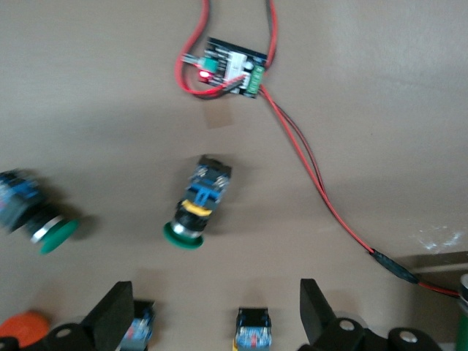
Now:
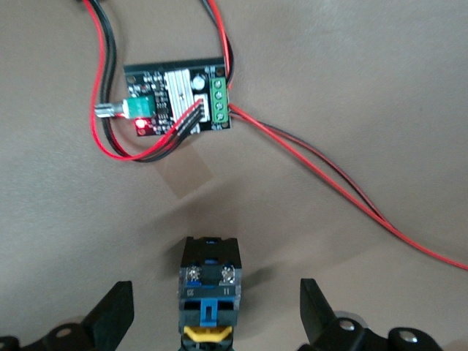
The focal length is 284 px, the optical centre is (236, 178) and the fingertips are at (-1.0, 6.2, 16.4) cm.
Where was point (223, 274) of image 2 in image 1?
[218, 179]
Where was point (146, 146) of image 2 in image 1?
[202, 89]
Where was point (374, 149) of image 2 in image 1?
[335, 146]
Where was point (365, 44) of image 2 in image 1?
[352, 81]
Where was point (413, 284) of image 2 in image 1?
[327, 242]
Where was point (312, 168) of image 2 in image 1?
[293, 143]
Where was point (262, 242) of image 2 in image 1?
[246, 176]
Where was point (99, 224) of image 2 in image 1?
[155, 125]
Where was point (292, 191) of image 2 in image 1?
[276, 152]
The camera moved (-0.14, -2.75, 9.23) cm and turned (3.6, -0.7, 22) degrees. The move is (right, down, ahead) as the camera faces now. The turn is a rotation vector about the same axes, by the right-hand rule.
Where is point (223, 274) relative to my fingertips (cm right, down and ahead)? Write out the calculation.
Match in image 1: (218, 179)
Lens distortion: small
Corrected for the turn = (218, 179) rotated by (-3.6, 0.7, -22) degrees = (226, 202)
Disparity in y = 202 - 274 = -72 px
Pixels from centre = 202 - 178 = 24 px
Depth = (focal length * move down - pixels from centre * move ahead) / disparity = (284 * (-2.75) - 24 * 9.23) / (-72) = (-781 - 221.52) / (-72) = -1002.52 / (-72) = 13.9 cm
Right of the camera = (x - centre x) * depth / focal length = (223 - 236) * 13.9 / 284 = -0.6 cm
Down from the camera = (y - centre y) * depth / focal length = (274 - 178) * 13.9 / 284 = 4.7 cm
Offset = (right, down, depth) - fingertips = (-0.6, 4.7, 13.9) - (-1.0, 6.2, 16.4) = (0.4, -1.5, -2.5) cm
Between the fingers? maybe
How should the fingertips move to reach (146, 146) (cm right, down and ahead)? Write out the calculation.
Match in image 1: (202, 89)
Lens distortion: small
Corrected for the turn = (202, 89) rotated by (-3.6, 0.7, -22) degrees = (179, 126)
Disparity in x = 179 - 146 = 33 px
Pixels from centre = 179 - 236 = -57 px
Depth = (focal length * move right - pixels from centre * move ahead) / disparity = (284 * (-0.14) - (-57) * 9.23) / 33 = (-39.76 - (-526.11)) / 33 = 486.35 / 33 = 14.7 cm
Right of the camera = (x - centre x) * depth / focal length = (146 - 236) * 14.7 / 284 = -4.7 cm
Down from the camera = (y - centre y) * depth / focal length = (146 - 178) * 14.7 / 284 = -1.7 cm
Offset = (right, down, depth) - fingertips = (-4.7, -1.7, 14.7) - (-1.0, 6.2, 16.4) = (-3.7, -7.9, -1.7) cm
Between the fingers? no
